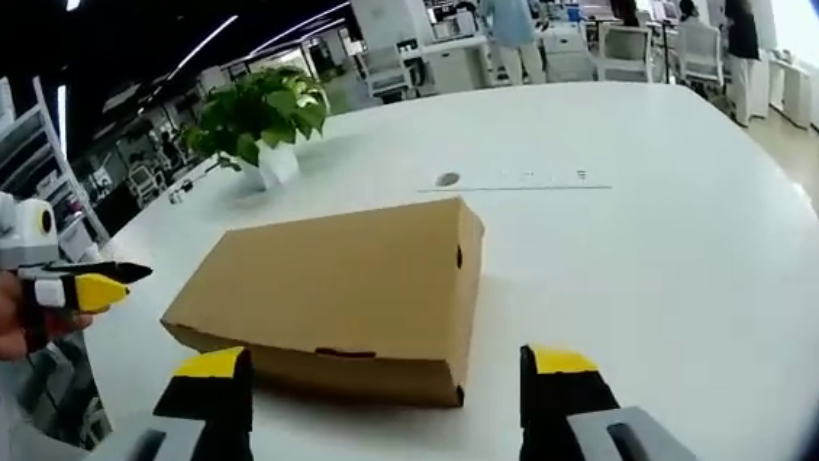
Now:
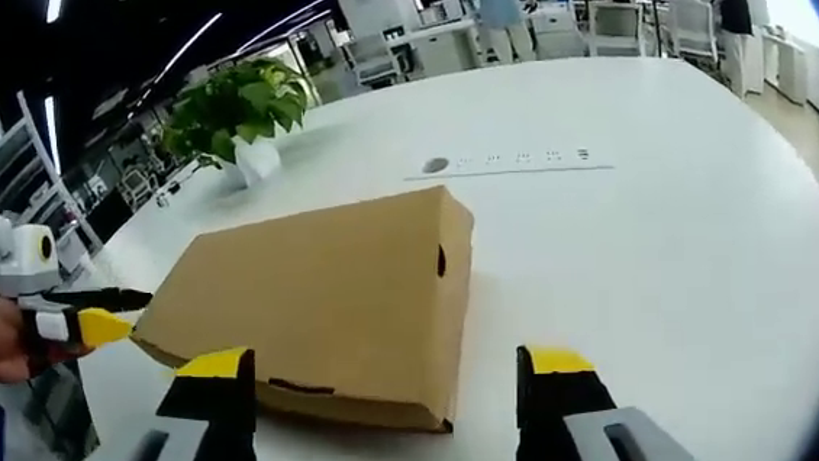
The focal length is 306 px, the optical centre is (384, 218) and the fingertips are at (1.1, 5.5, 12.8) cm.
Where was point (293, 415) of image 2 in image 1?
[318, 391]
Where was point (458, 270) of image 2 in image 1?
[474, 269]
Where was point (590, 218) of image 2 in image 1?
[588, 231]
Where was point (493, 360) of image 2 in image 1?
[497, 360]
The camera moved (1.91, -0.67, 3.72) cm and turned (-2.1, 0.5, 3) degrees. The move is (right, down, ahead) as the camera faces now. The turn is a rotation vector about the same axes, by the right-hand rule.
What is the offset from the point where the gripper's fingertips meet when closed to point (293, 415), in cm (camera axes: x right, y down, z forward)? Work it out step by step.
In image 1: (318, 391)
Lens distortion: too large to triangulate
Depth ~ 20.4 cm
Right of the camera ~ -7.4 cm
Down from the camera ~ 16.1 cm
Offset = (right, down, depth) - fingertips = (-7.4, 16.1, 20.4) - (1.1, 5.5, 12.8) = (-8.5, 10.6, 7.6) cm
Between the fingers? no
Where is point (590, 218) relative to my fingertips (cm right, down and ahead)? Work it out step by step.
In image 1: (588, 231)
Lens distortion: too large to triangulate
Depth ~ 25.3 cm
Right of the camera ~ 20.4 cm
Down from the camera ~ 0.0 cm
Offset = (right, down, depth) - fingertips = (20.4, 0.0, 25.3) - (1.1, 5.5, 12.8) = (19.3, -5.5, 12.5) cm
Between the fingers? no
